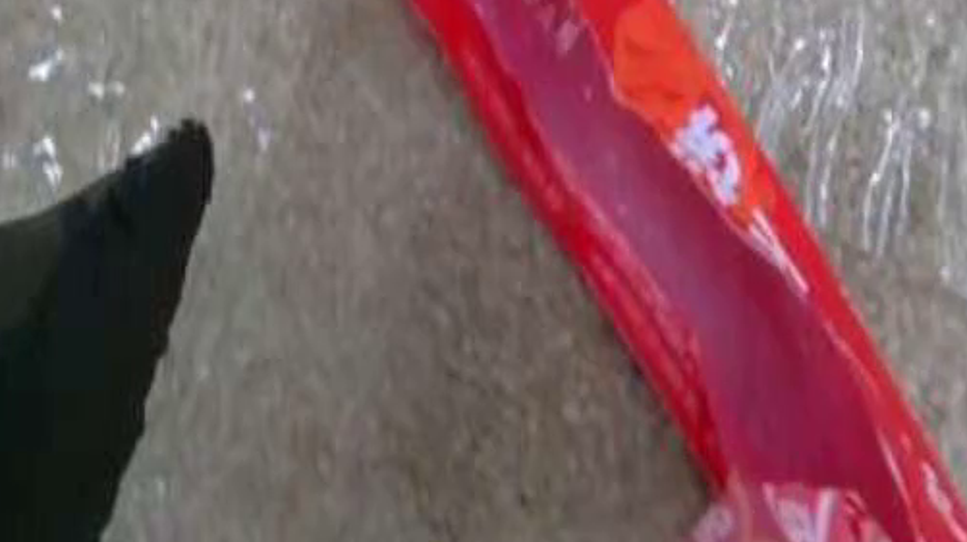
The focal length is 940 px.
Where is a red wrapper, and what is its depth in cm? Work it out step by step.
Position in the image: (676, 238)
Edges: (605, 309), (800, 206)
Apparent size = √((800 − 605)² + (309 − 206)²) = 221 px
Actual size ≈ 3.6 cm
Depth = focal length × actual size / apparent size = 940 × 3.6 / 221 = 15.3 cm
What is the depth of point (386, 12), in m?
0.173
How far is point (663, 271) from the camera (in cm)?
16.2
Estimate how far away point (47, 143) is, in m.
0.160
